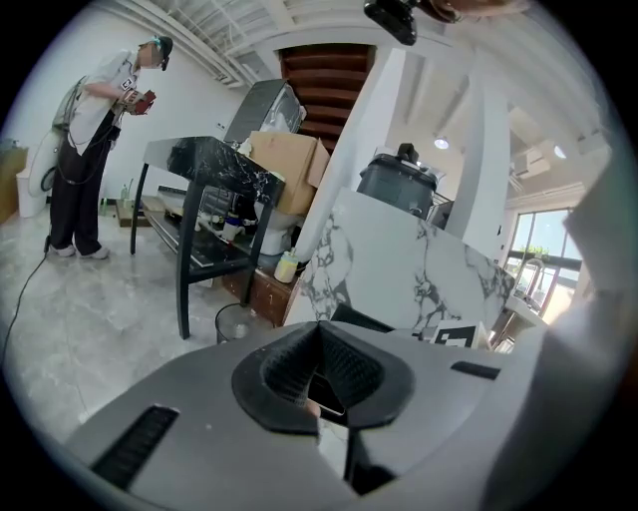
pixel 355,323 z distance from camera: 28 cm
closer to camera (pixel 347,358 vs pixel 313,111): pixel 347,358
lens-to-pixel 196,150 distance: 35 cm
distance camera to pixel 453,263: 22 cm
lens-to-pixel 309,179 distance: 80 cm
